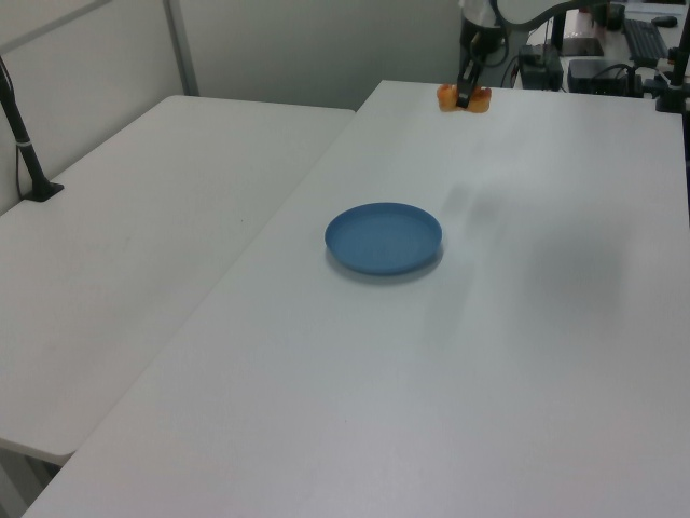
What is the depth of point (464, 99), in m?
1.267
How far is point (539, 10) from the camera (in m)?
0.971
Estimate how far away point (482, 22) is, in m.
1.125
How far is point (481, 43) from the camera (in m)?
1.160
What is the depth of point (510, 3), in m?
0.982
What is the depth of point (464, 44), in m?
1.180
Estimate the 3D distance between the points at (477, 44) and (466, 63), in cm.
3.9
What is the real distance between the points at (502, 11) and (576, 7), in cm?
10.7
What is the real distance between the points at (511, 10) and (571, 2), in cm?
8.7
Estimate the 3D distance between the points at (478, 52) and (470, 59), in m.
0.020
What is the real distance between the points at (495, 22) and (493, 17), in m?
0.010
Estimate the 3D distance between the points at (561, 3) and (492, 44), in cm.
21.5
